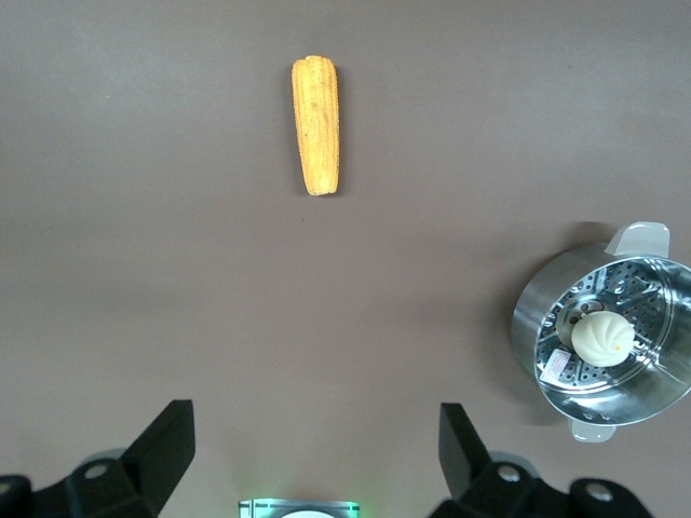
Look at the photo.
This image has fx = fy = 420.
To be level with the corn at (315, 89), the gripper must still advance 32 cm.
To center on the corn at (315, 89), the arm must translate left.
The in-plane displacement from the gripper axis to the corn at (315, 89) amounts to 2 cm left and 21 cm up.
